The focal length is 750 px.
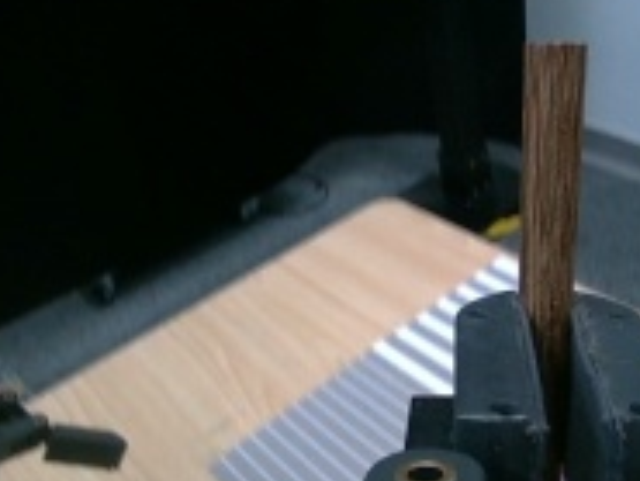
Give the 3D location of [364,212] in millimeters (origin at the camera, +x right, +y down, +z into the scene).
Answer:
(48, -27, 761)

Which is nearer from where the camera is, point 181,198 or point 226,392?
point 226,392

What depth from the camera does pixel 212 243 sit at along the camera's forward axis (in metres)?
1.927

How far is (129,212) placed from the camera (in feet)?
5.535

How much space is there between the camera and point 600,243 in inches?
62.11

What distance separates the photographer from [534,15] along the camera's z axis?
186.1 cm

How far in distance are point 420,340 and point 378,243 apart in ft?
0.496

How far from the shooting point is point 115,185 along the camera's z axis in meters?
1.647

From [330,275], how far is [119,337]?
110.1cm

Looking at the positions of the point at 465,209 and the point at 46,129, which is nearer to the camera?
the point at 46,129

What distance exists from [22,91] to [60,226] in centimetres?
27.5

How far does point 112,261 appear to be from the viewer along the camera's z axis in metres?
1.717

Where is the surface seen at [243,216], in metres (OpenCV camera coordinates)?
(-0.179, -0.057, 1.990)

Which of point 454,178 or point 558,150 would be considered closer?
point 558,150

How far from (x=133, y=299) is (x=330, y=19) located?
0.777 meters

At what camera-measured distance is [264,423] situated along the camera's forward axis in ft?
1.813

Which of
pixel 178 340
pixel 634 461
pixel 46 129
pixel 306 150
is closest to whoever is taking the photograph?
pixel 634 461

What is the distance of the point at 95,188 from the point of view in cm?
162.4

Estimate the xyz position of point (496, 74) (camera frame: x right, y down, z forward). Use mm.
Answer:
(399, -374, 1685)

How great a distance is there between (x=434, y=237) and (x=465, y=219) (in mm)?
1076

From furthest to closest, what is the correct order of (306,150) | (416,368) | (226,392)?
(306,150) > (226,392) > (416,368)

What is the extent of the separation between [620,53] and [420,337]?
136.7 centimetres

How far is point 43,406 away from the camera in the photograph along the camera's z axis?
2.089ft
